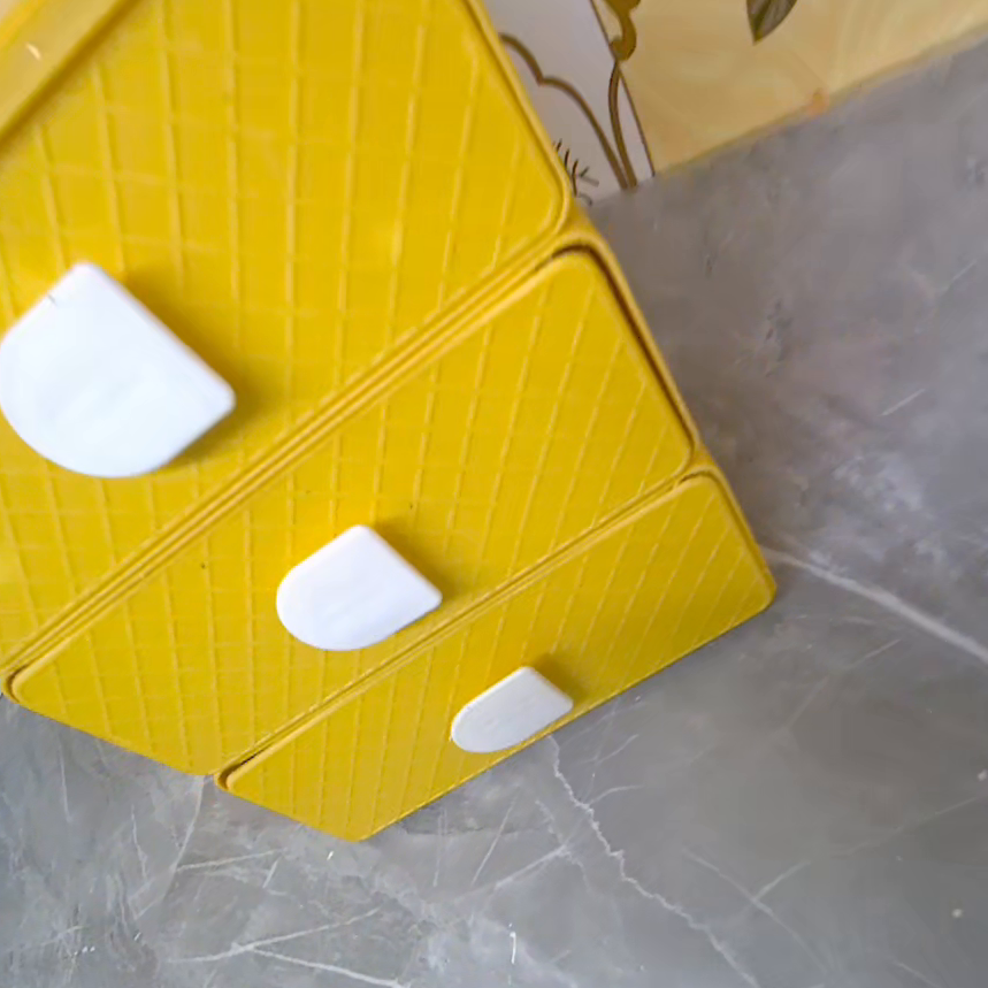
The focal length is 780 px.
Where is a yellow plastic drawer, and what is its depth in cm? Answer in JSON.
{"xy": [664, 581], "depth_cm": 23.4}
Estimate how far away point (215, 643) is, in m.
0.21
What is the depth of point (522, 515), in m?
0.20
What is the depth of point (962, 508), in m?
0.24
